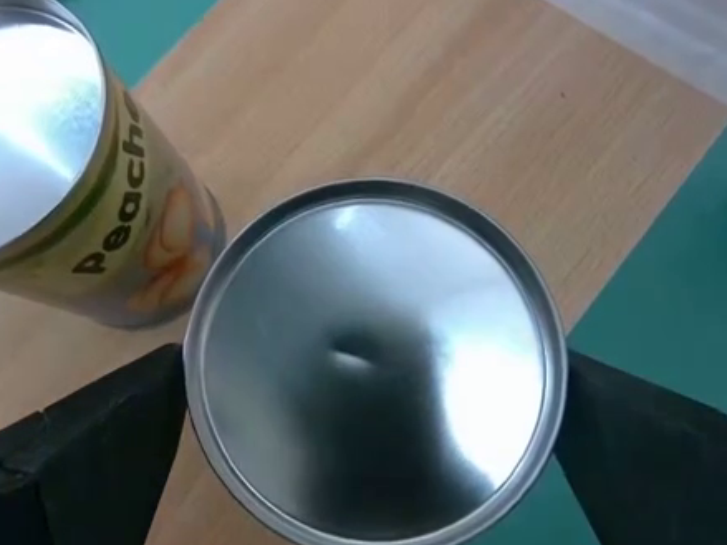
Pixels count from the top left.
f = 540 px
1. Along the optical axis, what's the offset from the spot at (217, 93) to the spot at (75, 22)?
about -10.5 centimeters
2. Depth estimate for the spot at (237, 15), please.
about 22.6 centimeters
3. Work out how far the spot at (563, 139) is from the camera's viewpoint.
about 21.1 centimeters
